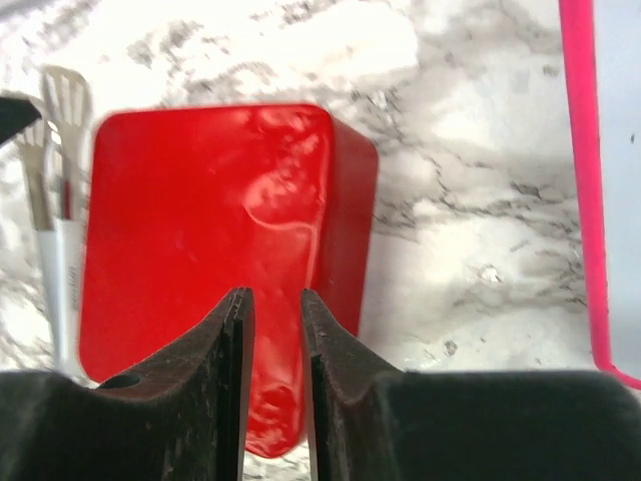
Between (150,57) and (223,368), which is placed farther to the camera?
(150,57)

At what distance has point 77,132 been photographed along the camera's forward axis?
1.318 feet

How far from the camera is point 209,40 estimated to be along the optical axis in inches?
13.30

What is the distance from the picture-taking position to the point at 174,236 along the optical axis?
0.835 ft

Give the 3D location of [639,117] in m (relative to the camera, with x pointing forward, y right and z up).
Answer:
(0.107, 0.075, 0.029)

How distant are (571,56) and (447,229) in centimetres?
14.8

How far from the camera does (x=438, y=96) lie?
0.253m

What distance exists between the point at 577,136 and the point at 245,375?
0.105 m

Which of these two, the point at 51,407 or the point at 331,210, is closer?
the point at 51,407

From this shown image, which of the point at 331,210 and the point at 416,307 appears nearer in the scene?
the point at 331,210

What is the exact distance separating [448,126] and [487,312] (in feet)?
0.341

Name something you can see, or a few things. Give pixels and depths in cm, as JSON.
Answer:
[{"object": "red box", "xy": [205, 230], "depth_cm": 24.3}]

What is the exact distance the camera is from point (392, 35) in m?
0.268

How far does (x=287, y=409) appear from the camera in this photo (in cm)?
21.2

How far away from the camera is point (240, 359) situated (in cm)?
9.7

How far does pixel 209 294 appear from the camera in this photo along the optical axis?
0.240m

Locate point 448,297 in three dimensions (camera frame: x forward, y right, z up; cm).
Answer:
(24.4, 7.0, -3.1)

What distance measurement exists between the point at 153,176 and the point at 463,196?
184mm
